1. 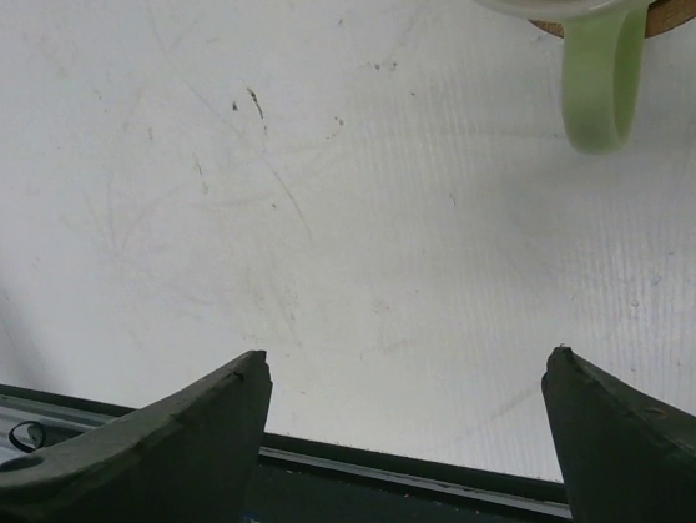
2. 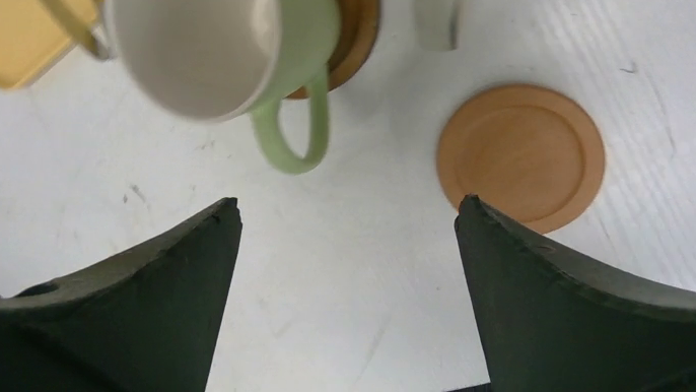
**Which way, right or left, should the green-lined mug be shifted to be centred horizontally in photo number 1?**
left

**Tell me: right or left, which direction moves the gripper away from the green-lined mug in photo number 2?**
right

